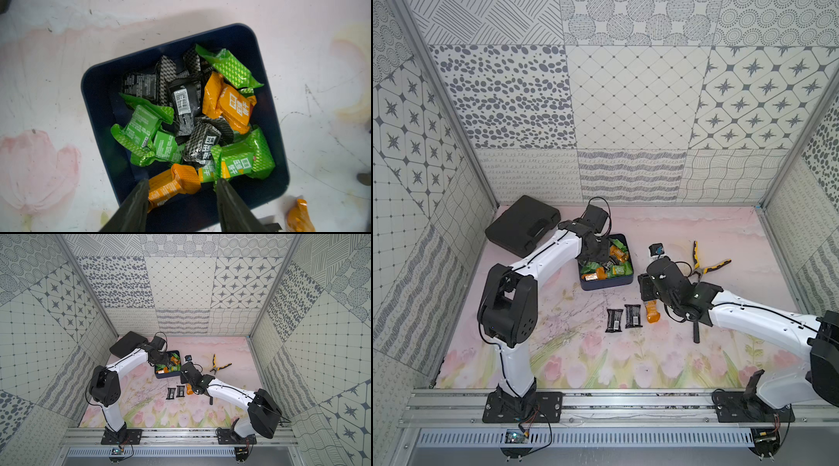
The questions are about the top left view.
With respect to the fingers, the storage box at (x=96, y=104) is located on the left.
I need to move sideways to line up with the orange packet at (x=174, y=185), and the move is 1.0 cm to the left.
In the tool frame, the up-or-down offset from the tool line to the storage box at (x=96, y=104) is 3.2 cm up.
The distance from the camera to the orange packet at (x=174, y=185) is 16.0 cm.
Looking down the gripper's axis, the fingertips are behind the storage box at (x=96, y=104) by 6.7 cm.
